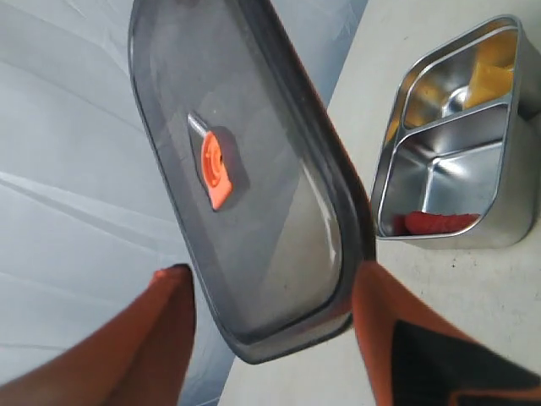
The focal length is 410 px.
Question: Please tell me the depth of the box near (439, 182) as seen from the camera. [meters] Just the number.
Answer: 0.452

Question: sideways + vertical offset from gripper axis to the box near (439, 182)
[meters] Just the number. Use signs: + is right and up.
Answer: [0.181, -0.085]

